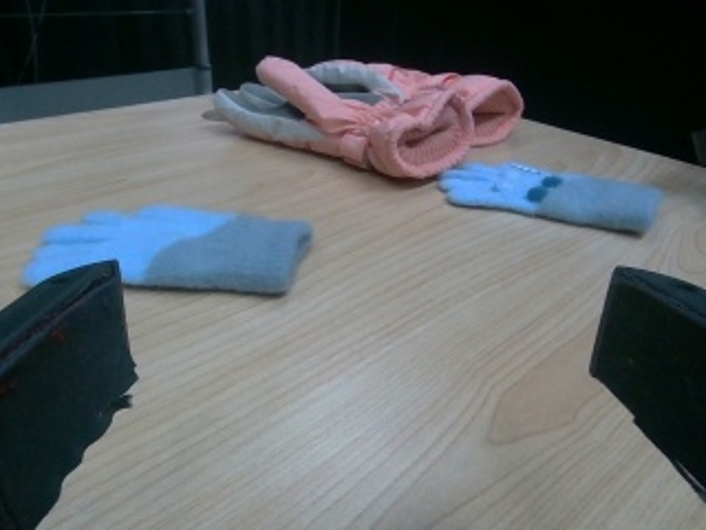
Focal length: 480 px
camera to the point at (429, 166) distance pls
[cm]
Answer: ~33.5 cm.
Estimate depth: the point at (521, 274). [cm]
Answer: ~24.8 cm.
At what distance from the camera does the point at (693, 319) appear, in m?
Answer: ~0.073 m.
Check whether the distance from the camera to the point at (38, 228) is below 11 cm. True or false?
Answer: False.
